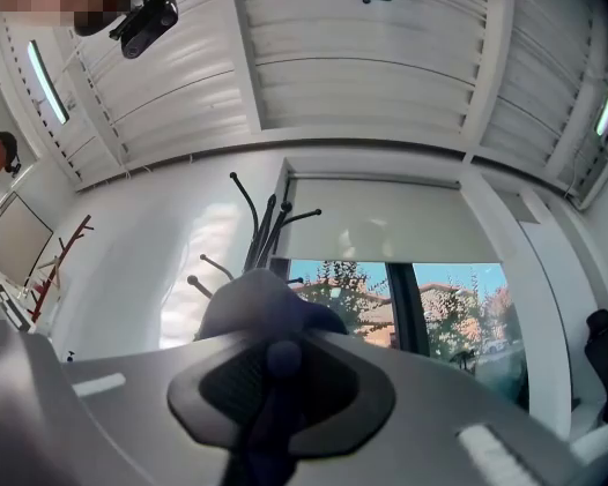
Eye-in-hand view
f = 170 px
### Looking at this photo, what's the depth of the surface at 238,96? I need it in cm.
Approx. 109 centimetres.

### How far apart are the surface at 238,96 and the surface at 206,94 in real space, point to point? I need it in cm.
Approx. 29 centimetres.

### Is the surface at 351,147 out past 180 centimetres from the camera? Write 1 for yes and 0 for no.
0

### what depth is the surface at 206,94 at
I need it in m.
Approx. 1.05 metres.

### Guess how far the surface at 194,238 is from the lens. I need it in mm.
Approx. 817 millimetres.

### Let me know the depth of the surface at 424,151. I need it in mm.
Approx. 1296 millimetres.

